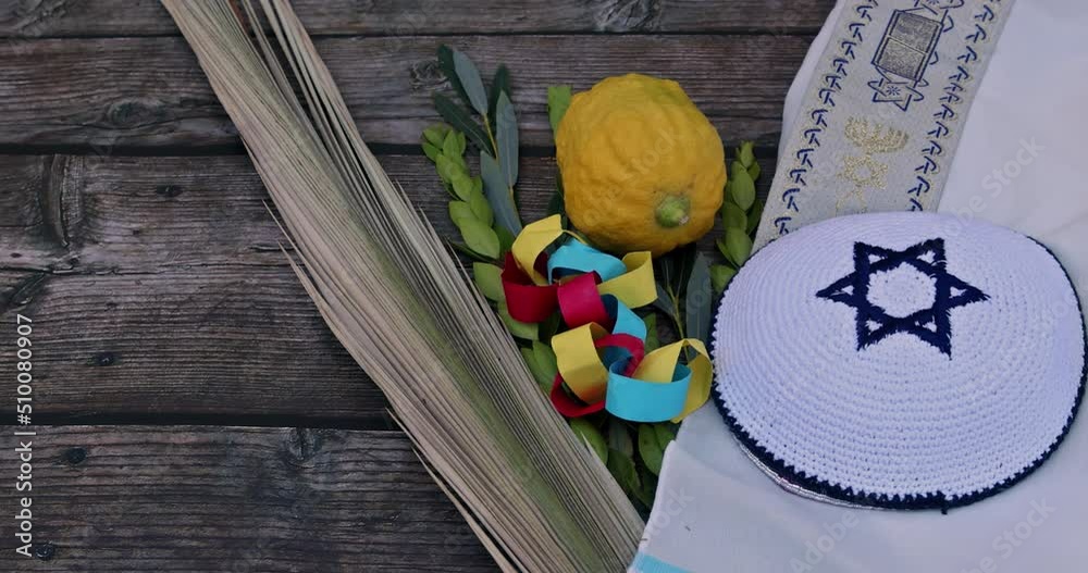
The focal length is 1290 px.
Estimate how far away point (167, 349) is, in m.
0.664
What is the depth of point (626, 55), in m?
0.736
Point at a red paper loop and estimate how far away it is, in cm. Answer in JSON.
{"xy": [527, 293], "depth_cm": 61.6}
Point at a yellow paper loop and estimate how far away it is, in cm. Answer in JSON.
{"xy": [667, 368], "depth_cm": 59.0}
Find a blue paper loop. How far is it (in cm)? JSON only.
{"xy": [645, 395], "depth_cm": 58.3}
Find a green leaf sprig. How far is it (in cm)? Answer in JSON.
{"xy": [484, 134], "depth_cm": 70.2}
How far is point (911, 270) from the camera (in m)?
0.569
